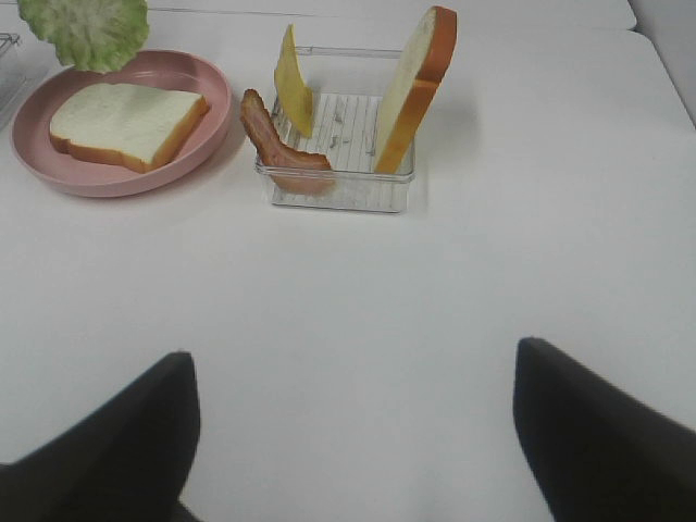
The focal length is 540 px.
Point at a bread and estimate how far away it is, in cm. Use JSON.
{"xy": [132, 125], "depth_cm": 51.5}
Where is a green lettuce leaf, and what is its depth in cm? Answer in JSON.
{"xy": [98, 35], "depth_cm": 46.1}
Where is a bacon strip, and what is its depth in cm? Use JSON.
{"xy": [274, 152], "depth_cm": 45.6}
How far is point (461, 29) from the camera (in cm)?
67.1
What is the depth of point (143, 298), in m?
0.422
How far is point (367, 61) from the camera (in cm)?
56.1
